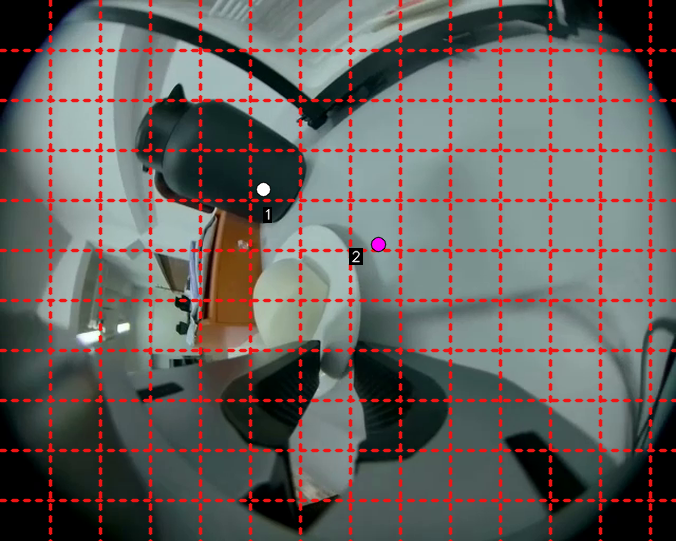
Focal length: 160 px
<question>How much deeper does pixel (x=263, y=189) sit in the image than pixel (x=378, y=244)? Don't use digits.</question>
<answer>Fifty-nine millimetres</answer>
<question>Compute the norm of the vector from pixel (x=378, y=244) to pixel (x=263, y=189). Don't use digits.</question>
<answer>One hundred fifty-seven millimetres</answer>
